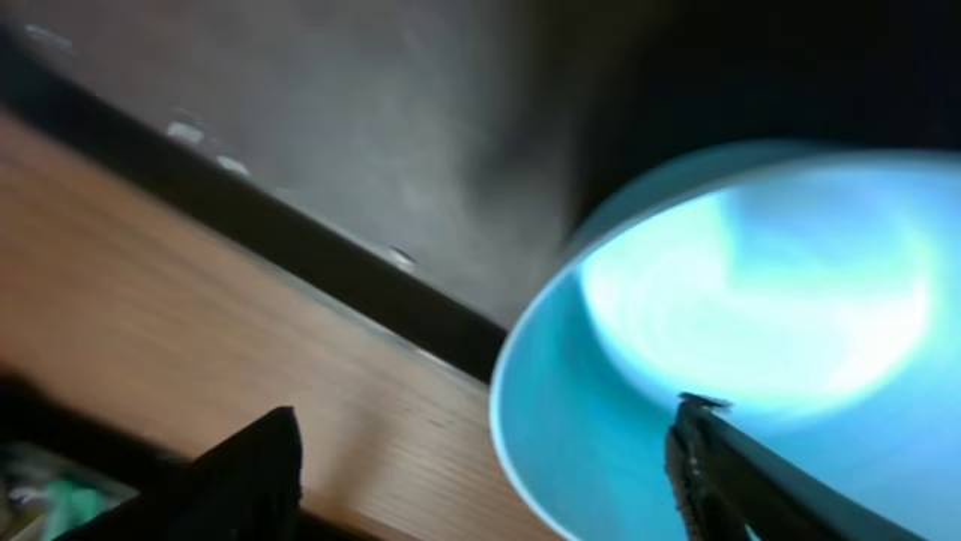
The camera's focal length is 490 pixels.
How much approach distance remains between the fingertips and the light blue bowl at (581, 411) in metres? Reply in plain English. -> About 0.040m.
Is the light blue bowl right of the gripper or left of it? Reply in plain English. -> The light blue bowl? right.
